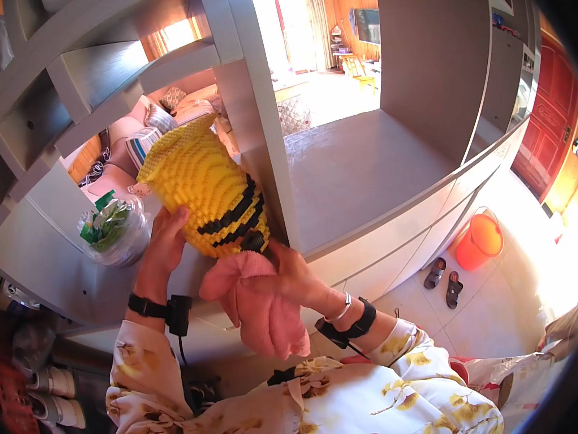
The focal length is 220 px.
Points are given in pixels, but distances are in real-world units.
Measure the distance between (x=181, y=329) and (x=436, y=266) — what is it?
160.3 centimetres

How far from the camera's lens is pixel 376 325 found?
0.286 metres

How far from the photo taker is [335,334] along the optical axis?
32.1 cm

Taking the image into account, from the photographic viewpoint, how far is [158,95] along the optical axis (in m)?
2.689

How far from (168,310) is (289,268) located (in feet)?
0.661

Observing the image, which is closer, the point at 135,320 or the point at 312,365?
the point at 135,320

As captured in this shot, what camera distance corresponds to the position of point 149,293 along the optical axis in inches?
10.40

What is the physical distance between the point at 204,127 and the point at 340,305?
0.314 m

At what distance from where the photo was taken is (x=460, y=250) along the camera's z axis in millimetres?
1234

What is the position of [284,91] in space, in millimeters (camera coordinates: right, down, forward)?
(-15, -1149, 1820)

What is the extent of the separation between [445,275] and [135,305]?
1.733 meters

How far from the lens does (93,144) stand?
3.731ft

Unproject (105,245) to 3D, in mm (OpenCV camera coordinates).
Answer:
(-345, 59, 314)

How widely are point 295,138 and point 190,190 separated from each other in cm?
39.5

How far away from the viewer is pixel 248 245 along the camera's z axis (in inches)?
11.95

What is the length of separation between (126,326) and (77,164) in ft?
4.654

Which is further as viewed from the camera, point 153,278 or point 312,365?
point 312,365

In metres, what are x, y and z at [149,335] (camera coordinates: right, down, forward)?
(-0.193, 0.173, 0.238)

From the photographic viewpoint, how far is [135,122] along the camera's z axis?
1.557m

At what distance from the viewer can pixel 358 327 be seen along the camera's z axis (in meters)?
0.287
